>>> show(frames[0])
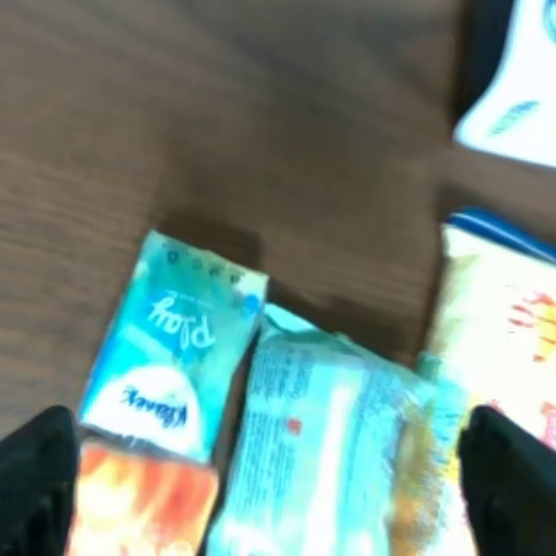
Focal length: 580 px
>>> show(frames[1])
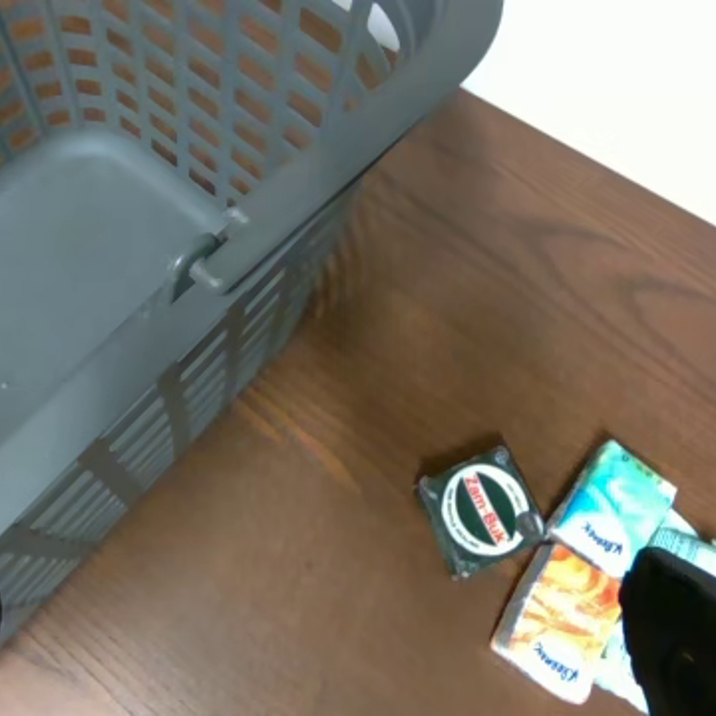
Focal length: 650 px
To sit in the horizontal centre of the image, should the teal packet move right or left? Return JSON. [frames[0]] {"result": "right"}
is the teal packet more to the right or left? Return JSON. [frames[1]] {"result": "right"}
